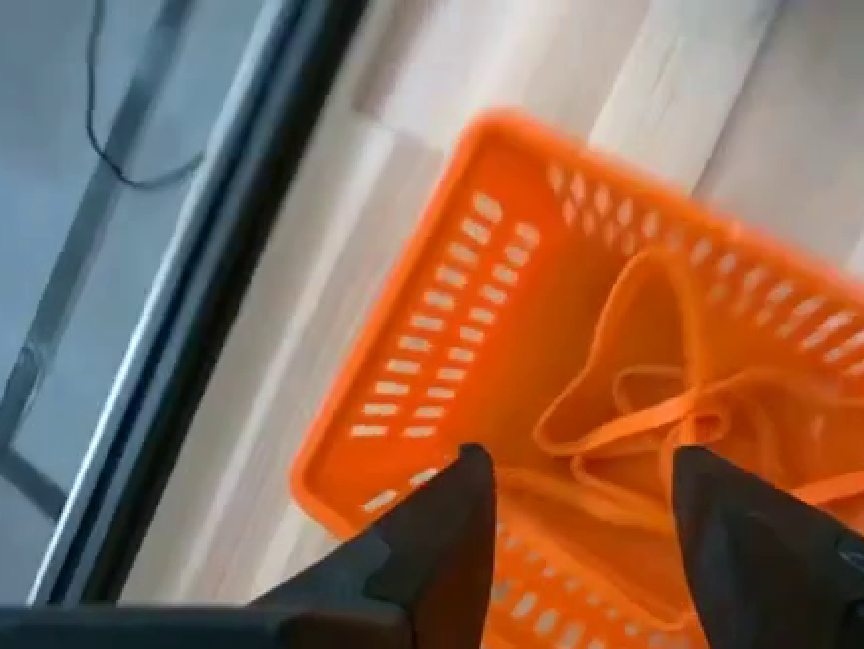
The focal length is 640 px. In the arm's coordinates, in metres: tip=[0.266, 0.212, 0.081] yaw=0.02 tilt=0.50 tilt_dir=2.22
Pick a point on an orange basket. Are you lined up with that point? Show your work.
Orange basket: at (681, 375)
Going straight down, the gripper lands at: (651, 439)
Gap right in the picture ~ 0.008 m
Gap up in the picture ~ 0.019 m
Picture right, in the arm's axes = (cos(yaw), sin(yaw)) = (cos(0.02), sin(0.02)) = (1.000, 0.020)
Picture up, in the arm's axes = (-sin(yaw), cos(yaw)) = (-0.020, 1.000)
Move = gap right * picture right + gap up * picture up = 0.008 * (1.000, 0.020) + 0.019 * (-0.020, 1.000) = (0.008, 0.019) m
New position = tip + move = (0.266, 0.212) + (0.008, 0.019) = (0.274, 0.231) m
Length of the move = sqrt(0.008**2 + 0.019**2) = 0.021 m
Lined up (within 0.02 m)? 0.021 >= 0.02, so no
